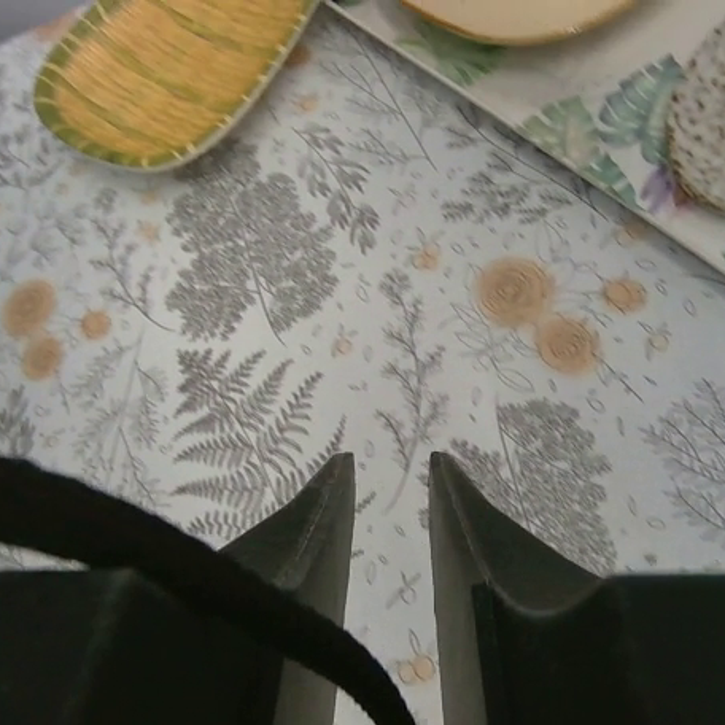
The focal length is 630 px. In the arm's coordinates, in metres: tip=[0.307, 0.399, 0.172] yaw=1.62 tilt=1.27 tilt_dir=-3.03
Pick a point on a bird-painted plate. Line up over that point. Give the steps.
Bird-painted plate: pixel (147, 83)
Going straight down, the gripper lands at: (465, 553)
Gap right in the image ≈ -0.204 m
Gap up in the image ≈ 0.317 m
Image right, in the arm's axes = (cos(yaw), sin(yaw)) = (cos(1.62), sin(1.62)) = (-0.049, 0.999)
Image up, in the arm's axes = (-sin(yaw), cos(yaw)) = (-0.999, -0.049)
Move = gap right × image right + gap up × image up = -0.204 × (-0.049, 0.999) + 0.317 × (-0.999, -0.049) = (-0.307, -0.219) m
Goal = tip + move = (0.307, 0.399) + (-0.307, -0.219) = (0.000, 0.180) m
Distance to move = √((-0.307)² + (-0.219)²) = 0.377 m
Lined up before the move (within 0.02 m)? 0.377 ≥ 0.02, so no
